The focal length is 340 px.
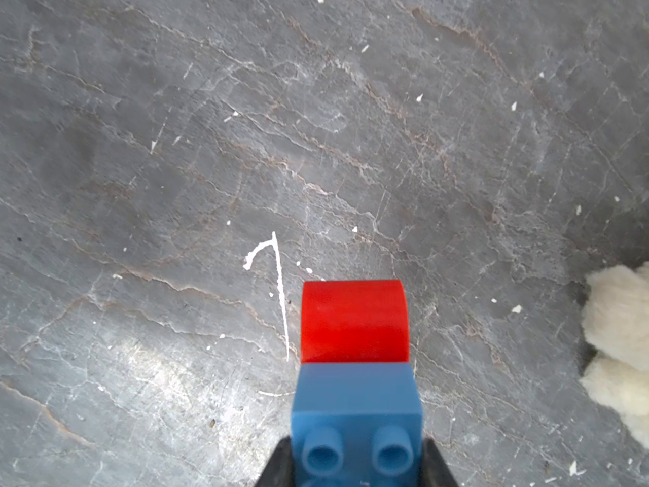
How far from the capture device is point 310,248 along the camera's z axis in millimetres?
195

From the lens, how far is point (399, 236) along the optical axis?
195mm

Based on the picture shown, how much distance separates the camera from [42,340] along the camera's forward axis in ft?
0.645

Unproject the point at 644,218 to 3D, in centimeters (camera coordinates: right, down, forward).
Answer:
(20.5, -1.5, 19.6)

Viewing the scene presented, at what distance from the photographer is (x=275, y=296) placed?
0.196 metres

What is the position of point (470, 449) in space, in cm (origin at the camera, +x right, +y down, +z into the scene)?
(9.3, 12.2, 20.1)

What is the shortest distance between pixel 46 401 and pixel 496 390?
257 mm

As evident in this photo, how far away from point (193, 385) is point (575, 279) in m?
0.237

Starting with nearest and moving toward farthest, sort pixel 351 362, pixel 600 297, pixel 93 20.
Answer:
pixel 351 362, pixel 600 297, pixel 93 20

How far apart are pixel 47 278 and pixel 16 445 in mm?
87

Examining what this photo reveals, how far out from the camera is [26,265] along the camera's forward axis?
0.195 meters

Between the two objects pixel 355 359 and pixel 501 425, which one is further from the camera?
pixel 501 425

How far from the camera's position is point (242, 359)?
0.197m

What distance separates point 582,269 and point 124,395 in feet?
0.915

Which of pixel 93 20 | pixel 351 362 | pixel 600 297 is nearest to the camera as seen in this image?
pixel 351 362

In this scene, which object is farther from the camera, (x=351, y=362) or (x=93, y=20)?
(x=93, y=20)

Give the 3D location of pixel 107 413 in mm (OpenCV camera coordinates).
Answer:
(-118, 88, 198)

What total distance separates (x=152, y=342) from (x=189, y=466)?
0.071 meters

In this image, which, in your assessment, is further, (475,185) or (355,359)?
(475,185)

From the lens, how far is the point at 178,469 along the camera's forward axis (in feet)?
0.656

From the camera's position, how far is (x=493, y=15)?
0.190 metres

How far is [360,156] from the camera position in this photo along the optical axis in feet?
0.633

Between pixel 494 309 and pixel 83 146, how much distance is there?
0.241 meters
